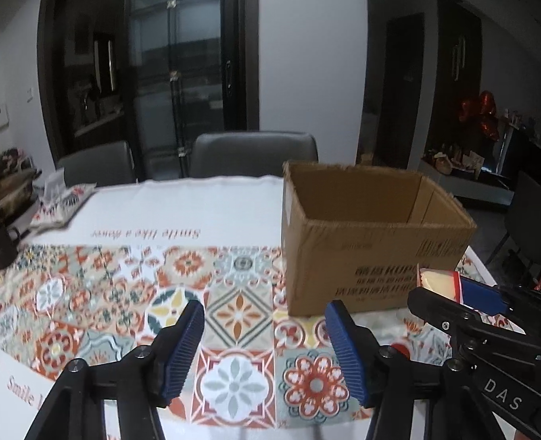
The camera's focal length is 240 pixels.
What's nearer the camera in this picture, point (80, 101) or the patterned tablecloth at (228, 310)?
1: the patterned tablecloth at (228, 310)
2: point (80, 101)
1: the patterned tablecloth at (228, 310)
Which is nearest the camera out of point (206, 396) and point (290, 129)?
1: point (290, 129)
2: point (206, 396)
2: point (206, 396)
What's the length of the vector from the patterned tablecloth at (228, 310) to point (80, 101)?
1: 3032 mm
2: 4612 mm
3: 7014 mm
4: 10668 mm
1: 3032 mm
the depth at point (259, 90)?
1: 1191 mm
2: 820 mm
1: 1191 mm
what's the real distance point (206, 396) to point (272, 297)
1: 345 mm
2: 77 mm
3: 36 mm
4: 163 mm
4: 163 mm
